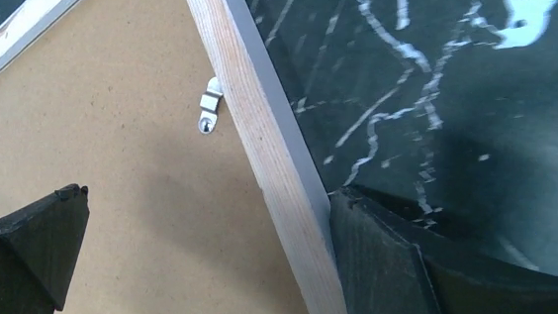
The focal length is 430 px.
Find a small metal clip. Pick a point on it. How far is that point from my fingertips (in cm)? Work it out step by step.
Where the fingertips would meet: at (204, 195), depth ~ 14.9 cm
Small metal clip: at (210, 99), depth ~ 17.5 cm
Forward = object depth - fingertip depth = 17.5 - 14.9 = 2.6 cm
Right of the fingertips ~ 0.1 cm
Down from the fingertips ~ -3.6 cm
Distance = sqrt(forward**2 + right**2 + down**2) = sqrt(2.6**2 + 0.1**2 + (-3.6)**2) = 4.4 cm
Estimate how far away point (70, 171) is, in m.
0.223
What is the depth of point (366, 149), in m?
0.152
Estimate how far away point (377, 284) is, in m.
0.103
